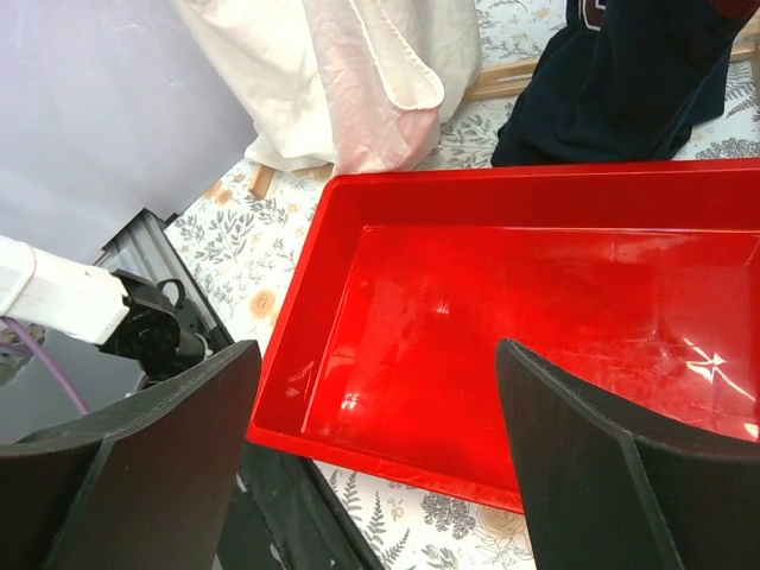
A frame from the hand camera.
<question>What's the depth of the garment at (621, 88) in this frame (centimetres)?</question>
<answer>around 34.6 cm</answer>
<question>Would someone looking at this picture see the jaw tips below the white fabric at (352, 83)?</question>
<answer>yes</answer>
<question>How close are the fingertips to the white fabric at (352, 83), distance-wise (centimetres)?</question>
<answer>around 31.1 cm</answer>
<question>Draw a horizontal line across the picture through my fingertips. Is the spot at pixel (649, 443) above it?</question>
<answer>no</answer>
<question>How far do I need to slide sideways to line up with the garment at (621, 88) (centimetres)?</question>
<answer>right: 18.1 cm</answer>
